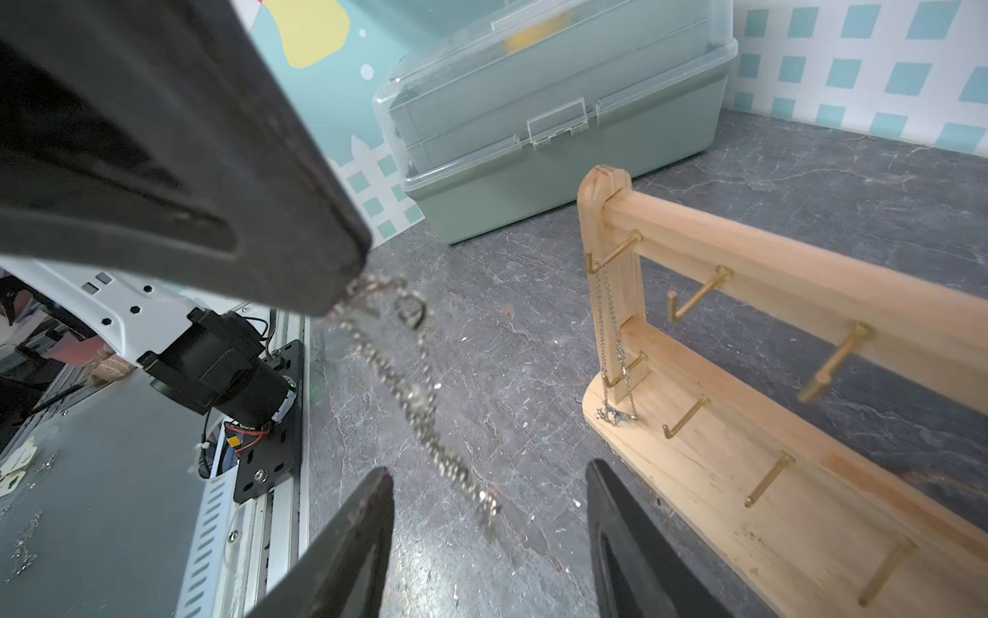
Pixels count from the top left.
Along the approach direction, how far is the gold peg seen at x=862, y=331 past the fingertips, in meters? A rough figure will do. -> 0.03
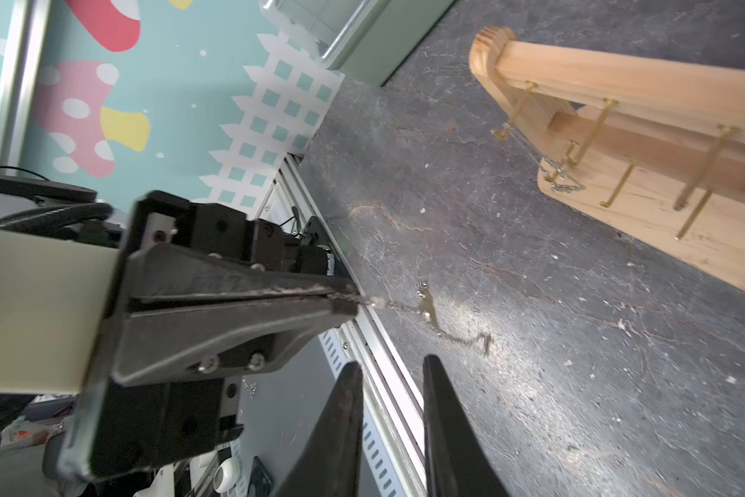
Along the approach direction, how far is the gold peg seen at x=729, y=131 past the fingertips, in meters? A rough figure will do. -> 0.05
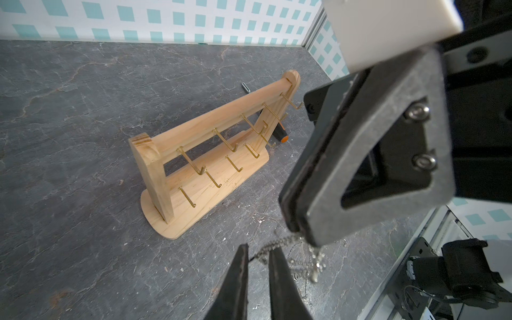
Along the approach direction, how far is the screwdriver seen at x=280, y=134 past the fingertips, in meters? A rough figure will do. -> 0.34
